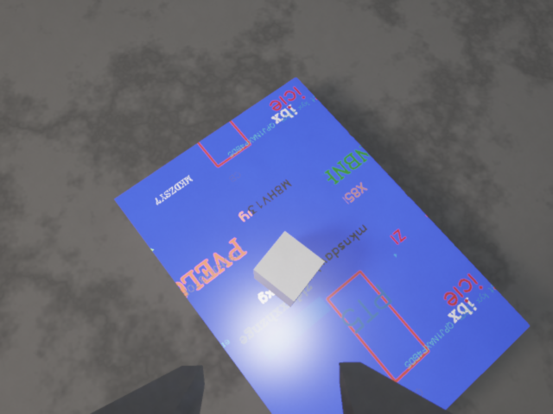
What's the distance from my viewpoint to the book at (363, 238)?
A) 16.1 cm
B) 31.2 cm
B
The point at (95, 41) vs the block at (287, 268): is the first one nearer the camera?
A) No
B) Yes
A
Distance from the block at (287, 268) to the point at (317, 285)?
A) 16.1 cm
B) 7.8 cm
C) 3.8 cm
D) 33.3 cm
C
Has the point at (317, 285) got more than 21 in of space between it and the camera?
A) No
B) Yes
A
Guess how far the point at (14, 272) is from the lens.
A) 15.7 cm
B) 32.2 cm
B
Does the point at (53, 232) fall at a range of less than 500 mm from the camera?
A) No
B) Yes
B
